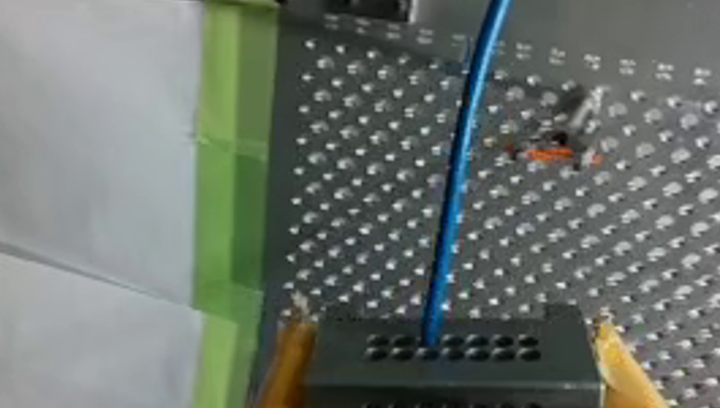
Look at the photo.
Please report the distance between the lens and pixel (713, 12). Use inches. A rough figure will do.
17 inches
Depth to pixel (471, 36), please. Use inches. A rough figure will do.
19 inches
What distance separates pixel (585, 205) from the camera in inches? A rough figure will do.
19 inches
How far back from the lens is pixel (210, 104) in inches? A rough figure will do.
22 inches
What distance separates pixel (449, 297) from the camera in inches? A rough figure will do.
21 inches
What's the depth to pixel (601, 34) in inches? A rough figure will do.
18 inches
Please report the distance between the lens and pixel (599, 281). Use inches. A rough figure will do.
19 inches
